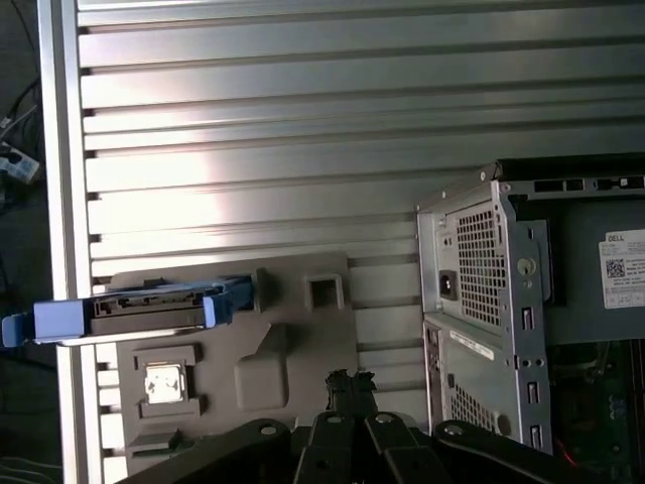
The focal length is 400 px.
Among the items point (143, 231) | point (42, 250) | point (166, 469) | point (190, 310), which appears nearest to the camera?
point (166, 469)

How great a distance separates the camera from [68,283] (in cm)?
36.8

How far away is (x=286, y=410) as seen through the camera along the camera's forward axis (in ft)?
1.194

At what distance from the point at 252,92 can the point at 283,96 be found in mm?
30

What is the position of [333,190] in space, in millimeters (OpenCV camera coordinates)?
(10, -53, 375)

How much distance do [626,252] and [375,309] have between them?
20.1 centimetres

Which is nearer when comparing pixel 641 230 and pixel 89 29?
pixel 641 230

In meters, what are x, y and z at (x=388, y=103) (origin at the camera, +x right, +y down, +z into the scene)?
(0.063, -0.136, 0.378)

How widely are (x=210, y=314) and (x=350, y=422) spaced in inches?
4.60

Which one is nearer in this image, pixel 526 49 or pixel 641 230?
pixel 641 230

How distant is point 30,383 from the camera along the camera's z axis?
3.814ft

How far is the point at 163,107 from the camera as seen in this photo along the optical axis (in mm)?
374

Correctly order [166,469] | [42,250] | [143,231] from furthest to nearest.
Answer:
[42,250], [143,231], [166,469]

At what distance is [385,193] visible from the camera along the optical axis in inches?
14.79

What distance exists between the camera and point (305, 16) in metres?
0.379

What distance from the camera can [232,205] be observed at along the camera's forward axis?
0.373m

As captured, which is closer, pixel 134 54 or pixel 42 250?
pixel 134 54

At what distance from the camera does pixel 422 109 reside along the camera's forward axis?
0.378 metres

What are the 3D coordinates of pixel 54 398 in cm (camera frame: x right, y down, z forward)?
(-79.0, 44.9, 116.5)

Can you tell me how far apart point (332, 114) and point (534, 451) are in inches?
13.12

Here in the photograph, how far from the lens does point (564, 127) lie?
1.249ft

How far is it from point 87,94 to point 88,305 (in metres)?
0.254

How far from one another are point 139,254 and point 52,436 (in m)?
1.154
